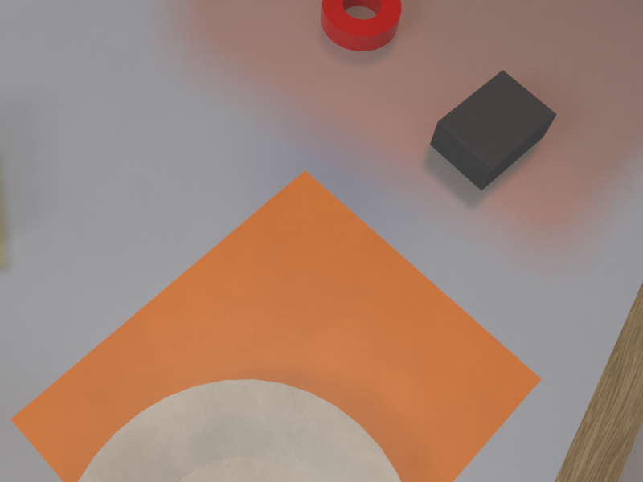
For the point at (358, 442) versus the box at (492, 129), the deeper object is the box at (492, 129).
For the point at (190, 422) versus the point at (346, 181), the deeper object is the point at (346, 181).
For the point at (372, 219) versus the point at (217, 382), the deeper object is the point at (372, 219).
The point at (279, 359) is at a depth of 50.0 centimeters.
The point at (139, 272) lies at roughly 52.1 centimeters from the camera.
